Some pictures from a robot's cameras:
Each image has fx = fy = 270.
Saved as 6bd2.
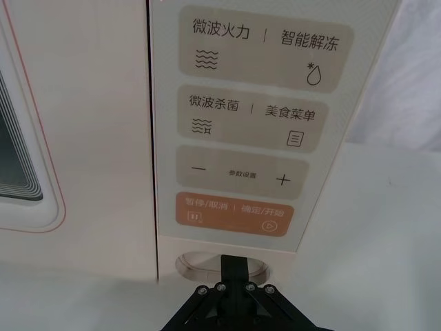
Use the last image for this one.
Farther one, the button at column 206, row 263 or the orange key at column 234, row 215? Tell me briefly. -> The button sits farther back.
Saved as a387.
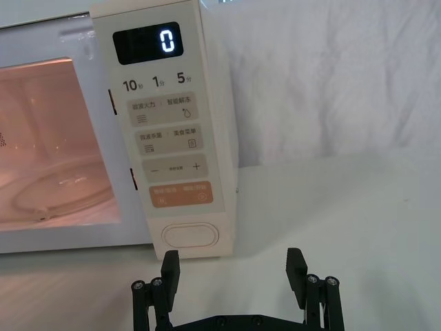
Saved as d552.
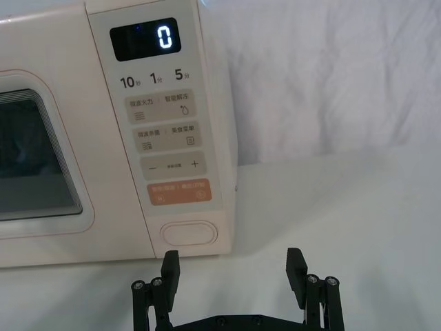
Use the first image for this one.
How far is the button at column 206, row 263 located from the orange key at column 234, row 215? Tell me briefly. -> Somewhere around 4.7 cm.
